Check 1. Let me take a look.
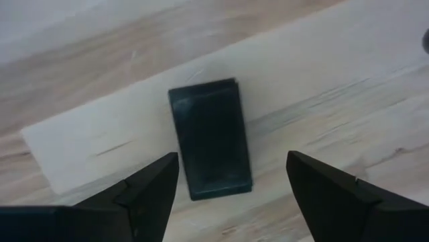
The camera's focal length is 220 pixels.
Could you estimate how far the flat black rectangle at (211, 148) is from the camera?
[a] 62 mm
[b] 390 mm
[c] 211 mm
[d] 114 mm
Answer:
[d]
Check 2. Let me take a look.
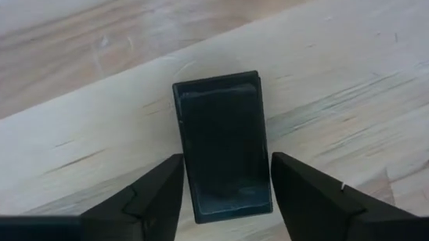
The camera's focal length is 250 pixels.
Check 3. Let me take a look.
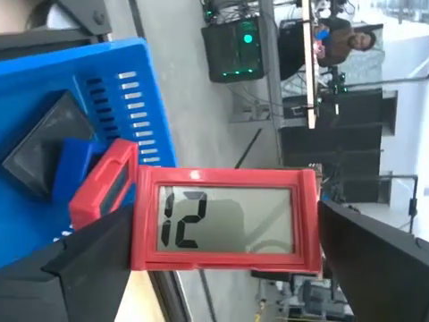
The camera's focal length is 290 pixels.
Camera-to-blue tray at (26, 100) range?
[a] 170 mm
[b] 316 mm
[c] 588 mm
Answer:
[a]
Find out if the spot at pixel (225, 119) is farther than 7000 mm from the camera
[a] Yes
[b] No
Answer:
[b]
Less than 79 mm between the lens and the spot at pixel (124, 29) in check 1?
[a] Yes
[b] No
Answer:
[b]
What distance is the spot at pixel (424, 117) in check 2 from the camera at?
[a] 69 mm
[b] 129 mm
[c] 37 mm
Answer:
[b]
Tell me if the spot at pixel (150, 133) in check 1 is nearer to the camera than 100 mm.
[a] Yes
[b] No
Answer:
[b]
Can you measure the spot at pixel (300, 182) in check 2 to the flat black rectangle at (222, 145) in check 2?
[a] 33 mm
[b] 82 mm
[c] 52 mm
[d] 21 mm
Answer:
[a]
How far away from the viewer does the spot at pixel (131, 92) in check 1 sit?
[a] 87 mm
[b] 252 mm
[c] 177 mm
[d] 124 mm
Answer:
[d]
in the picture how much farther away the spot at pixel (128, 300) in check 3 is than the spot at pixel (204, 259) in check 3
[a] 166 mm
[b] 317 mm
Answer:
[a]
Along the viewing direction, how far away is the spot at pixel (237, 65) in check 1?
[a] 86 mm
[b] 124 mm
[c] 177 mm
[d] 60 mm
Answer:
[b]
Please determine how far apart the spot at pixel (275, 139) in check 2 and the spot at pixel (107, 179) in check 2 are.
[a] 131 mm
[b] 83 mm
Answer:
[b]
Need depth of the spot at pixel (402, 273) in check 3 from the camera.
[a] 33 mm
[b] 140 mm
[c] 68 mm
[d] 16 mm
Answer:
[c]
